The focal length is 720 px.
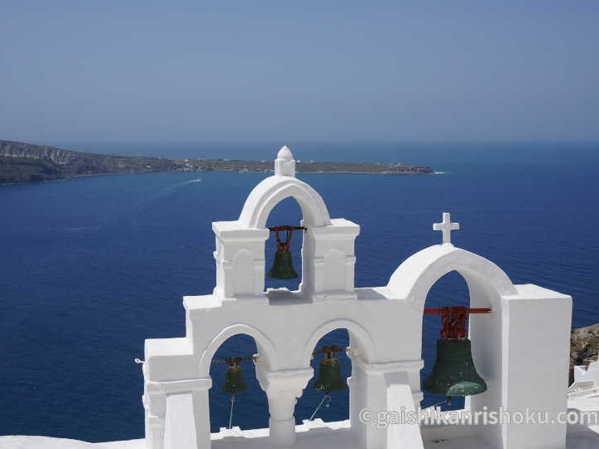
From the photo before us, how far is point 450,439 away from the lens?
41.9 ft

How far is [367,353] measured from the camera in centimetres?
1175

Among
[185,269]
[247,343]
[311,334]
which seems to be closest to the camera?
[311,334]

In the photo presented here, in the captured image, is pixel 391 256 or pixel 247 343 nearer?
pixel 247 343

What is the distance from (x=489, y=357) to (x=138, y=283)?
4435cm

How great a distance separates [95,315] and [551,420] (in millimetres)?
38499

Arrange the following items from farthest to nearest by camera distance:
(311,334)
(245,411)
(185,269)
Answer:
(185,269)
(245,411)
(311,334)

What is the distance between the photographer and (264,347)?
37.1 ft

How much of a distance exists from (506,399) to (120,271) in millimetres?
49692

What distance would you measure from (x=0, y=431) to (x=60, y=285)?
2425 cm

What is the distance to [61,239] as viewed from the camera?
7362 centimetres

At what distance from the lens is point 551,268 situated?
58731 millimetres

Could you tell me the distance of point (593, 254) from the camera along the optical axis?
66837mm

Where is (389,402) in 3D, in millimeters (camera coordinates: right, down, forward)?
(1458, 2884, 11610)

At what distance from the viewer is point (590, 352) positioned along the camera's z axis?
40.7m

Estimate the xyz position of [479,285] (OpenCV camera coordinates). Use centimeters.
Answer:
(314, 107, 1256)

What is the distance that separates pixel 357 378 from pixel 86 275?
1896 inches

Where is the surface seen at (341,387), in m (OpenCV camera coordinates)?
(0.73, 2.86, 12.55)

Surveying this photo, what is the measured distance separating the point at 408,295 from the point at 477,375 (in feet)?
6.38

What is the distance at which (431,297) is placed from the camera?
152ft

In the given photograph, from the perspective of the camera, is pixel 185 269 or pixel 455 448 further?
pixel 185 269

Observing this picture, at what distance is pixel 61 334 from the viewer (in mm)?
42757

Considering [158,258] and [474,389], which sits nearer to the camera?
[474,389]
